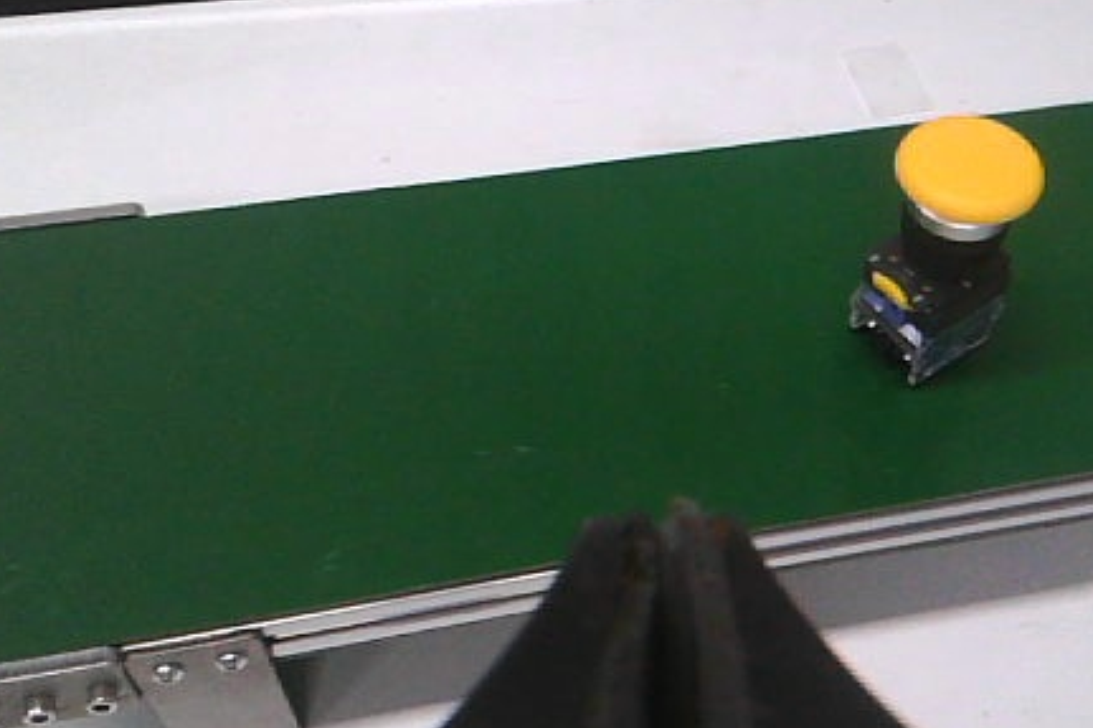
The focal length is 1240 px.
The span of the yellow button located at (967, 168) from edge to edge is 37 millimetres.
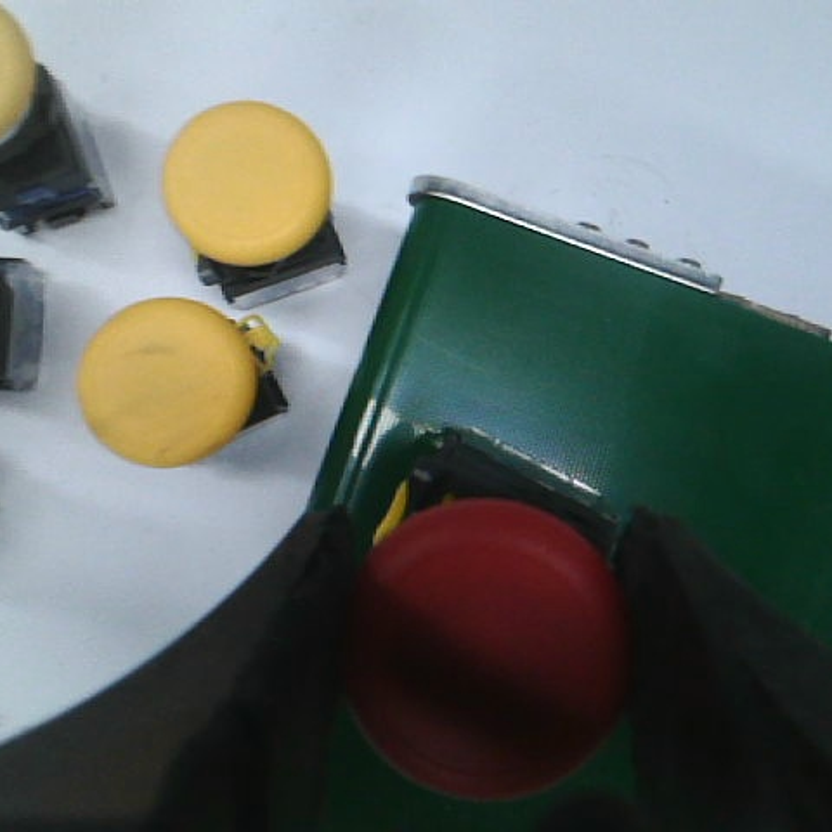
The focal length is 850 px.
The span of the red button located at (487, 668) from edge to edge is 37 millimetres.
